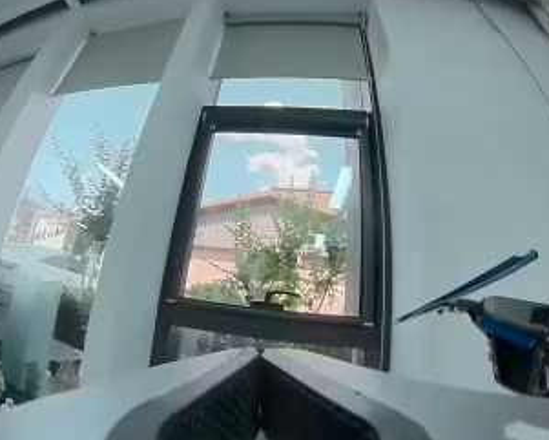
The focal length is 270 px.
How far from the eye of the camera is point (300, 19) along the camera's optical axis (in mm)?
1263

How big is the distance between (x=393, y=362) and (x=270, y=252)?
576mm

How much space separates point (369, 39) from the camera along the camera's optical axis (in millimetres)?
1205

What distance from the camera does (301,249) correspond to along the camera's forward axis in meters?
1.070

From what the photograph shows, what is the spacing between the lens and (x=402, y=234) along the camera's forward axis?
2.684ft

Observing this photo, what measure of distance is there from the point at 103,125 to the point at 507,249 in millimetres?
1856

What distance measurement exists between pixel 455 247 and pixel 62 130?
1.936 m

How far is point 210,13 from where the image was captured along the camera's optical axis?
1090 millimetres

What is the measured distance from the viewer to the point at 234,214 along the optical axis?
112.5 centimetres

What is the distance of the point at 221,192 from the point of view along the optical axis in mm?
1156

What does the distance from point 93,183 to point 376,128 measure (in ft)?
4.460

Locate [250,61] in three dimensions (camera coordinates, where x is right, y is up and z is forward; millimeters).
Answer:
(-105, 754, 1191)

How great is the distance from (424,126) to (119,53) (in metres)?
1.511

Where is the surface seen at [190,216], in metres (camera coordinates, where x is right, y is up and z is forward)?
(-0.316, 0.014, 1.006)

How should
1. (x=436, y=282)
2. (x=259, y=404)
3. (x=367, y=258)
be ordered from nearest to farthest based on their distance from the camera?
(x=259, y=404)
(x=436, y=282)
(x=367, y=258)

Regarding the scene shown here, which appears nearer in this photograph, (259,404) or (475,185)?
(259,404)

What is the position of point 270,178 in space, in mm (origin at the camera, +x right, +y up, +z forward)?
(-15, 181, 1171)

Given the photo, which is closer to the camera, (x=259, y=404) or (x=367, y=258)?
(x=259, y=404)

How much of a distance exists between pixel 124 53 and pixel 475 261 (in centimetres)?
178.3

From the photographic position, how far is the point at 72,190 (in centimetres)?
122.8

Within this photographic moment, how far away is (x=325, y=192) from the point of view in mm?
1144

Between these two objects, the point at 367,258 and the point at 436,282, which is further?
the point at 367,258

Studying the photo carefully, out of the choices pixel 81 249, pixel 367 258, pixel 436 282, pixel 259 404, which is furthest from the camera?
pixel 81 249
